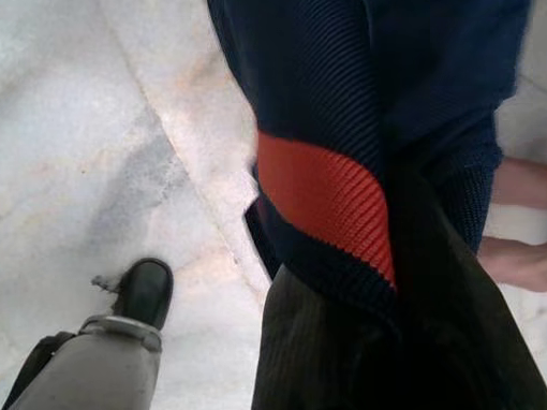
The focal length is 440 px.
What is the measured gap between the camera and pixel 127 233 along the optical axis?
630 mm

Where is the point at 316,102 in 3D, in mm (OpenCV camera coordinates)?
(8, -18, 76)

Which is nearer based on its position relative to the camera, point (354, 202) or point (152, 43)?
point (354, 202)

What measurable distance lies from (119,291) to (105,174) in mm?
166

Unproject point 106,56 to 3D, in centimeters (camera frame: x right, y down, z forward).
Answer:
(-23.1, -20.7, 61.4)

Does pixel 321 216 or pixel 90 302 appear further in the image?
pixel 90 302

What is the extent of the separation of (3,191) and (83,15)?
10.32 inches

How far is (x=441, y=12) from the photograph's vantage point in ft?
0.344

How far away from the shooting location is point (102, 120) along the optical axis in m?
0.618

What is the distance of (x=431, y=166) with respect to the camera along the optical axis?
0.094 metres

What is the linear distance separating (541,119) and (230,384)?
29.40 inches

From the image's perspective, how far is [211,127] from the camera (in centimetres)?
64.7

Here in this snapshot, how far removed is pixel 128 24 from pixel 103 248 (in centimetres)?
31.7

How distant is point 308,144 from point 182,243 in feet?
1.950

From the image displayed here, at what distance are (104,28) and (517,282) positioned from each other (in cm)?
68.7

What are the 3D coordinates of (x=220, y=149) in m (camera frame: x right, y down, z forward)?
(-0.078, -0.082, 0.650)

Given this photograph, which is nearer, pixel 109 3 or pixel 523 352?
pixel 523 352

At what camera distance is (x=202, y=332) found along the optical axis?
65.3cm

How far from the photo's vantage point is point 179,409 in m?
0.654

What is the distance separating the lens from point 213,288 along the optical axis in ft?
2.141

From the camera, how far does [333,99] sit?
7.5 cm
